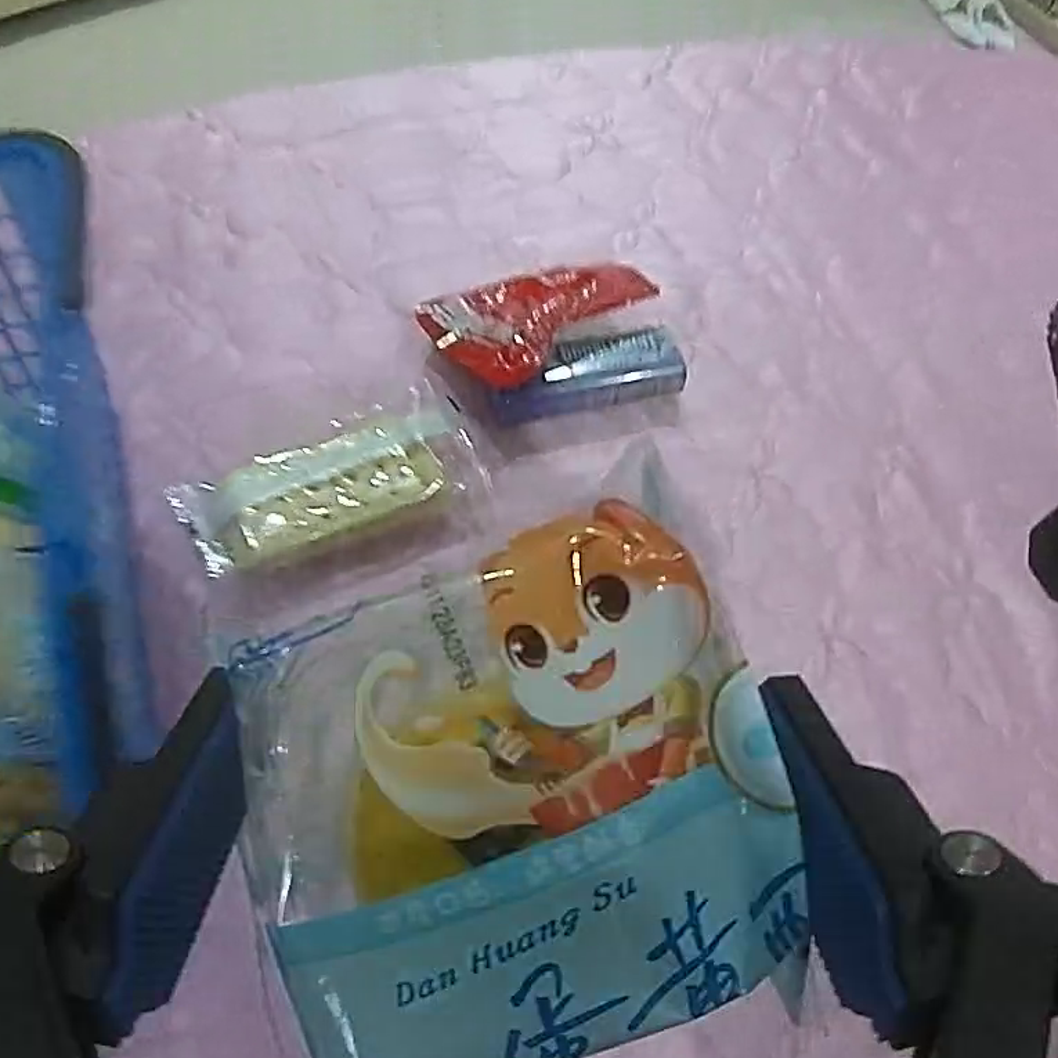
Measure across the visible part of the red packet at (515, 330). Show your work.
Actual span ≈ 9.0 cm
Endpoints: (439, 352), (657, 291)
Span in pixels = √((657 - 439)² + (352 - 291)²) = 226 px
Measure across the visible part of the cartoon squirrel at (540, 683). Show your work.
Actual span ≈ 4.6 cm
Endpoints: (365, 766), (710, 603)
Span in pixels = √((710 - 365)² + (766 - 603)²) = 382 px
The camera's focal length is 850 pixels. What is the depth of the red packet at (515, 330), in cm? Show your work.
Distance from the camera = focal length · actual span / span in pixels = 850 · 9.0 / 226 = 33.8 cm
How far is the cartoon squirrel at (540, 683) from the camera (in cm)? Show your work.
Distance from the camera = focal length · actual span / span in pixels = 850 · 4.6 / 382 = 10.2 cm
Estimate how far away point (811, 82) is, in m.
0.48
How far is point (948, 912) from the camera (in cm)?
6.4
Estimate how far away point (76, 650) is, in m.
0.15
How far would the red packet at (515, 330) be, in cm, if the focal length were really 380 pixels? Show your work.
Distance from the camera = focal length · actual span / span in pixels = 380 · 9.0 / 226 = 15.1 cm
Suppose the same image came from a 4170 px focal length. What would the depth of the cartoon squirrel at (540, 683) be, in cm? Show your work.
Distance from the camera = focal length · actual span / span in pixels = 4170 · 4.6 / 382 = 50.2 cm
